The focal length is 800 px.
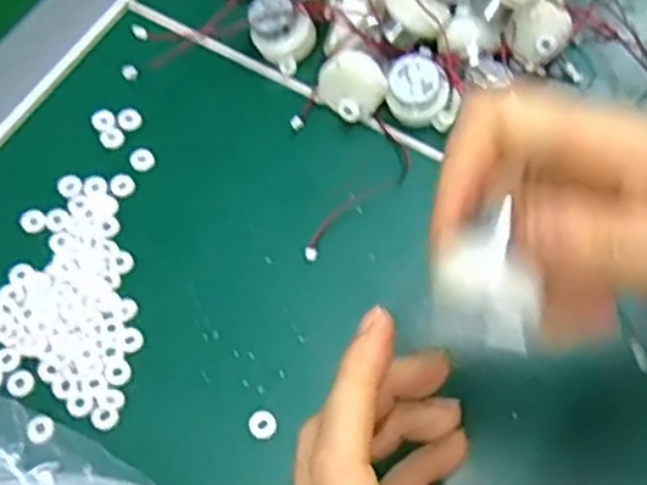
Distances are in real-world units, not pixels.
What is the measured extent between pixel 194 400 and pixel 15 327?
86 millimetres

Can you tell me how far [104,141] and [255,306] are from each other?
0.380 feet

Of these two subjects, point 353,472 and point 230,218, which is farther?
point 230,218

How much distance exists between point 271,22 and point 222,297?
0.460 feet

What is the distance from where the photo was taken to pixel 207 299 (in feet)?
1.200

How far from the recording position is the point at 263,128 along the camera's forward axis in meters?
0.398

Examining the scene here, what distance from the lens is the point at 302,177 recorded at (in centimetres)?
38.6

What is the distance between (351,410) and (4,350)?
0.632 ft

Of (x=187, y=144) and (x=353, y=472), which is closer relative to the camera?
(x=353, y=472)

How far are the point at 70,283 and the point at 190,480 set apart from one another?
0.104 metres

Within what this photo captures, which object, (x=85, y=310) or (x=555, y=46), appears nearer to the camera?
(x=85, y=310)

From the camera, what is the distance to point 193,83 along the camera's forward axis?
41.2 centimetres

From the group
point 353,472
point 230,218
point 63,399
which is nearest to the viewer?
point 353,472

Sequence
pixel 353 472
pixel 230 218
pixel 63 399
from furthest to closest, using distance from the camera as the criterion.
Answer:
pixel 230 218, pixel 63 399, pixel 353 472

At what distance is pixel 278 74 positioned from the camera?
0.414 meters

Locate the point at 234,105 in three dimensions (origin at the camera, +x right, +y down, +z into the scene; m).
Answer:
(-0.045, -0.070, 0.406)

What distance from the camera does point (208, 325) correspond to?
1.183 feet

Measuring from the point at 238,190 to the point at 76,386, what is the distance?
0.114 metres

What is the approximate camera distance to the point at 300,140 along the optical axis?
0.394 m

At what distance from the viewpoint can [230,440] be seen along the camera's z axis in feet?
1.104

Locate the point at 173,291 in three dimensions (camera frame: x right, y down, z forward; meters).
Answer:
(-0.068, 0.022, 0.367)

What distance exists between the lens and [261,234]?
0.377 meters

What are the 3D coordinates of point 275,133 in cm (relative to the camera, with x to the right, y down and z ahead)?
(-2.4, -5.4, 39.6)
